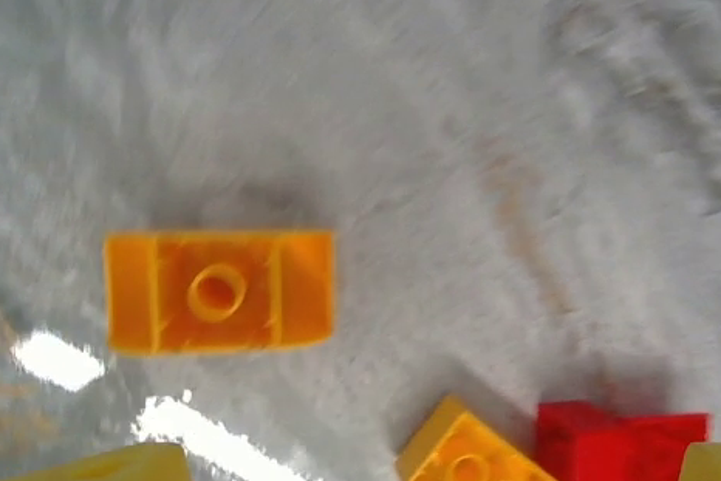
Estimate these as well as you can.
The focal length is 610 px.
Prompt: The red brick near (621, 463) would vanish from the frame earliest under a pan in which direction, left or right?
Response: left

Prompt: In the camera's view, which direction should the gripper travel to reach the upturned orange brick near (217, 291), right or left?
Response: left

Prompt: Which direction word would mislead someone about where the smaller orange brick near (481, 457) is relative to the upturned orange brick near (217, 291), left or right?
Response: left

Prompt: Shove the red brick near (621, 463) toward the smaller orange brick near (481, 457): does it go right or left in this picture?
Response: left

